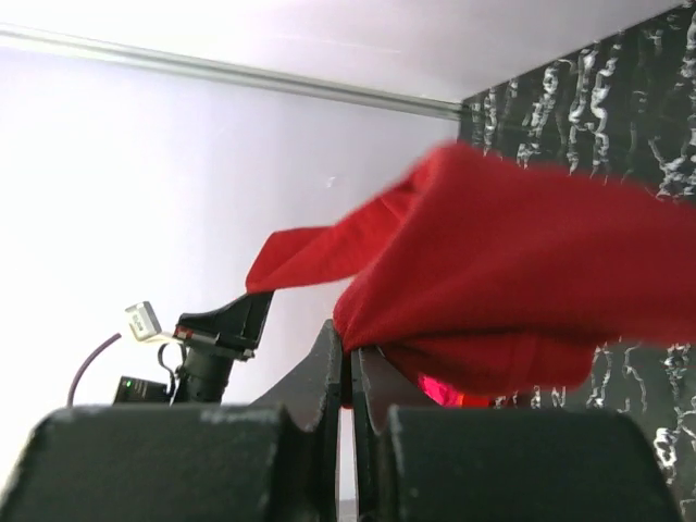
Let me know whether point (266,313) is farther from the camera than 0.4 m.
Yes
Tell me the distance between the camera and point (646,71).
The camera is 0.539 m from point (646,71).
Looking at this photo, what's the depth of point (53,357)?
That's 0.807 m.
point (420,30) or point (170,46) nearer to camera
The closer one is point (420,30).
Measure point (646,71) to point (53,357), straight line.
About 1.074 m.
which is deeper point (2,193) or point (244,359)
Point (2,193) is the farther one.
need distance point (266,313) to point (2,193)
I'd say 0.582 m.
